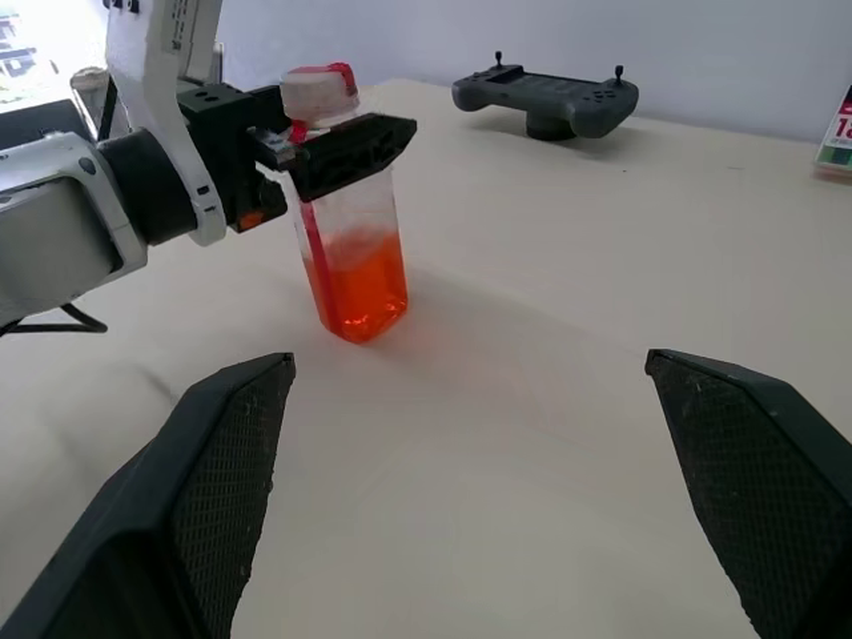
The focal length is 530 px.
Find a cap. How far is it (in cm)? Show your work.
Position in the image: (314, 92)
Edge pixels: (282, 99), (355, 84)
Span in the image = sqrt((355 - 282)^2 + (99 - 84)^2) = 75 px
Real span ≈ 4.0 cm
Distance from the camera = focal length * real span / span in the image = 530 * 4.0 / 75 = 28.3 cm
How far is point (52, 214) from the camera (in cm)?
20.8
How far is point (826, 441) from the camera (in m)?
0.065
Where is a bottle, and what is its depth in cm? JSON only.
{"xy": [348, 229], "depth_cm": 30.2}
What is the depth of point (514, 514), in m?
0.236
